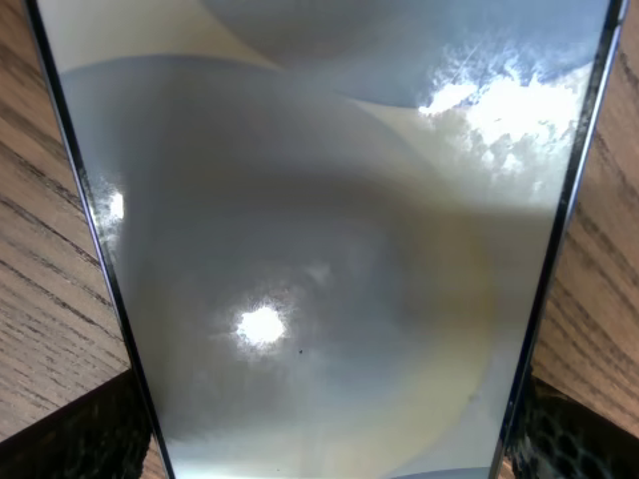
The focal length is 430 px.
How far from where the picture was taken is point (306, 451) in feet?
0.307

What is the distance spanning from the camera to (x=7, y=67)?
0.067 metres

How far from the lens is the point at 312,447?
0.093 meters

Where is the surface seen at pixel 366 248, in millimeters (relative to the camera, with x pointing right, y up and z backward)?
(8, -1, -73)

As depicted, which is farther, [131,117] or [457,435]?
[457,435]

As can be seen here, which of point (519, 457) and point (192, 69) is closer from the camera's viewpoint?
point (192, 69)

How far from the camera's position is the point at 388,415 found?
8.8 centimetres

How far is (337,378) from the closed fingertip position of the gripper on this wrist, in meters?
0.013

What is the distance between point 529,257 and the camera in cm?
7.4

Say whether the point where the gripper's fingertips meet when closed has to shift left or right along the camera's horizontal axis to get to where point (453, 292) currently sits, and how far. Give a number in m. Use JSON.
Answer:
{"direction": "right", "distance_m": 0.021}

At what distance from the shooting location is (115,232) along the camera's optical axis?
0.247 feet

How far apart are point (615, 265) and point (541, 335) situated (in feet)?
0.065

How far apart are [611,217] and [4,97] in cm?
10.4

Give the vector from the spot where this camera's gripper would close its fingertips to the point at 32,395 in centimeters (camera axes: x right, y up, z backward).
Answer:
(-6.8, -0.2, -0.5)

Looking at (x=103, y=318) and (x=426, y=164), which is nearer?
(x=426, y=164)

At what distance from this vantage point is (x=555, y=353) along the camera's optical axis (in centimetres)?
9.0

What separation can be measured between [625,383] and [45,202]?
12.4cm

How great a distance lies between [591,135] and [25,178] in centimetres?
9.4

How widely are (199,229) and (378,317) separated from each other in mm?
35

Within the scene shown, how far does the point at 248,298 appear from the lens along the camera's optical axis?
0.078 metres

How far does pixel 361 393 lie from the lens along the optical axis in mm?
86

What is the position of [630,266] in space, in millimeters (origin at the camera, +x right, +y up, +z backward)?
(59, -5, -80)

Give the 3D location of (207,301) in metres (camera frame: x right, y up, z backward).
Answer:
(-0.020, -0.011, -0.079)

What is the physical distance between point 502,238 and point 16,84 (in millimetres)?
81
